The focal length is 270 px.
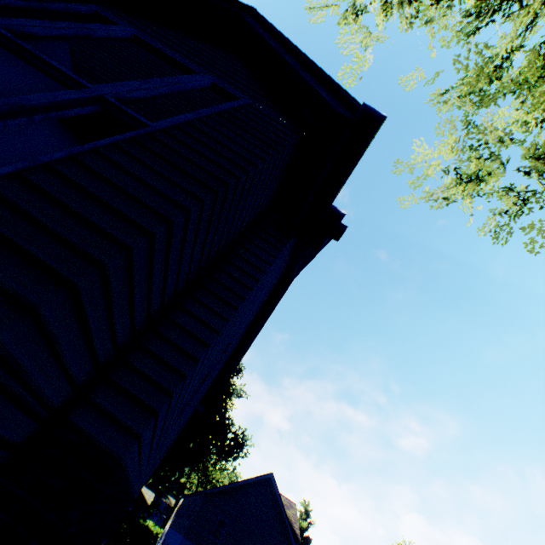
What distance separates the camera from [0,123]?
1797mm

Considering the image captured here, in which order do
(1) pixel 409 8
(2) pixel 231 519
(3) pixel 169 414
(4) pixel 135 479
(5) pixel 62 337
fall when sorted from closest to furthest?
(5) pixel 62 337, (3) pixel 169 414, (4) pixel 135 479, (1) pixel 409 8, (2) pixel 231 519

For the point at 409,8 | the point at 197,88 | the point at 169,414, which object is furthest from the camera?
the point at 409,8

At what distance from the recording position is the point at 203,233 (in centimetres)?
230

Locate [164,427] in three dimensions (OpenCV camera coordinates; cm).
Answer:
(-128, 184, 323)

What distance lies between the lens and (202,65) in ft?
12.1

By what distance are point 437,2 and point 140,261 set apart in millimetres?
11437

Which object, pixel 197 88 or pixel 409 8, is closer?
pixel 197 88

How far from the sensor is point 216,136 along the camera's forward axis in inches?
103

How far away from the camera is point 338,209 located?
3648 millimetres

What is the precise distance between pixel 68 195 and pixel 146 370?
1393 millimetres

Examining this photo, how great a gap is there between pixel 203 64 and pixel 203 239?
294cm

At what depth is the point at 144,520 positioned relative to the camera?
225ft

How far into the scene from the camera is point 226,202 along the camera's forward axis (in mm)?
2340

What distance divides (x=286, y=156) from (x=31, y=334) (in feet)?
9.50

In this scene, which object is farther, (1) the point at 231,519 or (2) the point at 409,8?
(1) the point at 231,519

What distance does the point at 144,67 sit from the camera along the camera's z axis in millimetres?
5750

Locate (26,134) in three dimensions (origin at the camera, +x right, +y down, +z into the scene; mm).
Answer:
(-8501, -4789, 9430)

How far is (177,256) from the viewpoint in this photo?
6.86 ft

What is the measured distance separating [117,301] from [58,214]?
57 centimetres

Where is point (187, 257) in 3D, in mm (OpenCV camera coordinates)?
(-712, -125, 2289)

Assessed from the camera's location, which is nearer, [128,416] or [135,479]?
[128,416]

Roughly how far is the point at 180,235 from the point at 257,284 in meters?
1.47
